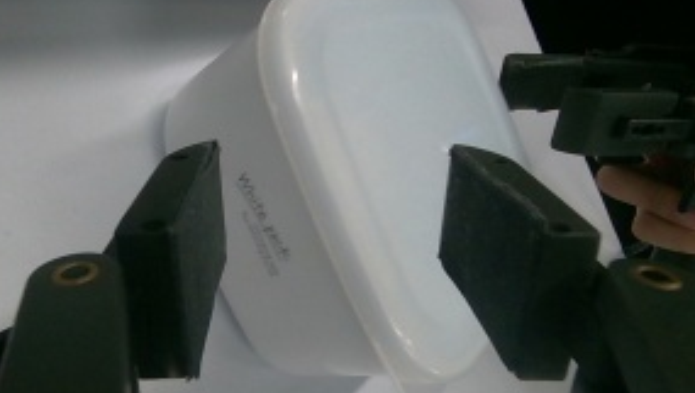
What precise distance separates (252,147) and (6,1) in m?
0.082

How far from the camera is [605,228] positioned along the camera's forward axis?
1.687 ft

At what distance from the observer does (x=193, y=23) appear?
0.628 feet

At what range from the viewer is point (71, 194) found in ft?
0.456

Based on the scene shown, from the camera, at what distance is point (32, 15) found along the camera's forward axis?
0.144 metres

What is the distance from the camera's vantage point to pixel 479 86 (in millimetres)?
206

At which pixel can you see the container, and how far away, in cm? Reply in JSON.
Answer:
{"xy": [357, 179], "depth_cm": 13.0}

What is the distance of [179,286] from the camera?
0.076m

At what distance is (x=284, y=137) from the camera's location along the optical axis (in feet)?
0.406

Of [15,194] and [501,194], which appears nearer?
[501,194]

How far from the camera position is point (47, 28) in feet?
0.481

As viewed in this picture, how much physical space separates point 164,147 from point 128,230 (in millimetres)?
99

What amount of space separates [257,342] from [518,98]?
0.157 m

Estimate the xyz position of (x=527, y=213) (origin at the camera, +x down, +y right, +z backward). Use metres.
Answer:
(0.003, 0.028, -0.086)

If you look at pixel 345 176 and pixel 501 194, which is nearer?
pixel 501 194

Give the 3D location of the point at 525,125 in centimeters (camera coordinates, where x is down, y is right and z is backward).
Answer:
(-5.6, 14.0, -43.4)

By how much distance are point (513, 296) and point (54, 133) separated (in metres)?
0.124

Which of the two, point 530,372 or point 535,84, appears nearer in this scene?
point 530,372
